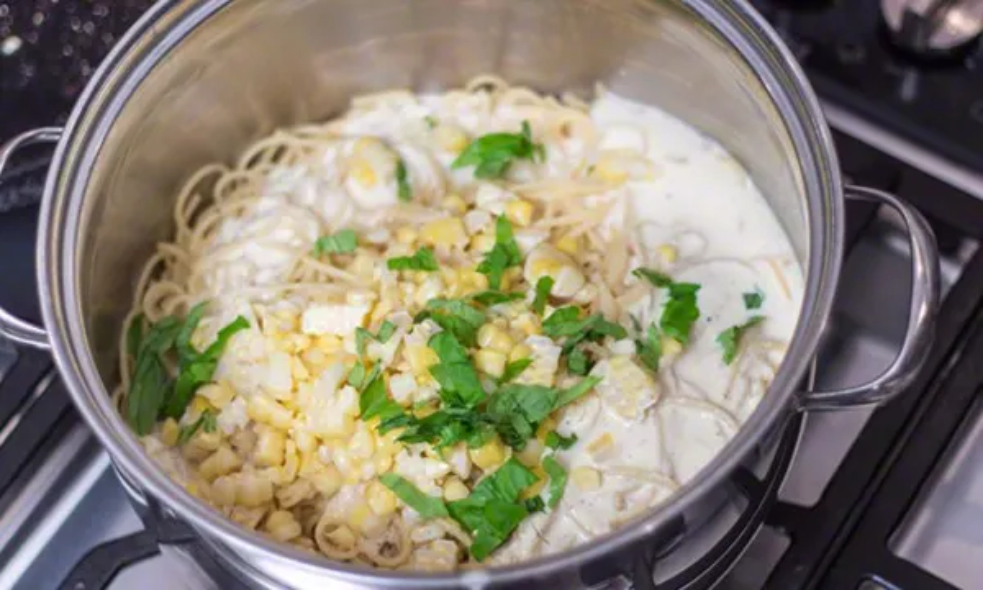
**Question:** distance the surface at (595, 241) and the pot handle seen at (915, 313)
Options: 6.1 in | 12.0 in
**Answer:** 6.1 in

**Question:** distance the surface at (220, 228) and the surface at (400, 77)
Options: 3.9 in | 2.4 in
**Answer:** 3.9 in

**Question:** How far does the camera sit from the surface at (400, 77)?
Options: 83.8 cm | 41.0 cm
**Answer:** 83.8 cm

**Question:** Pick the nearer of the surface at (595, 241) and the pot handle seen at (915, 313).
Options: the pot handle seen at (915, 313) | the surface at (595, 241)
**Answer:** the pot handle seen at (915, 313)

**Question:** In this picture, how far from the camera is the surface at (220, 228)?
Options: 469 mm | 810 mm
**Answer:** 810 mm

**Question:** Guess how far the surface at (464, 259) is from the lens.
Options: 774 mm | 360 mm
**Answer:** 774 mm

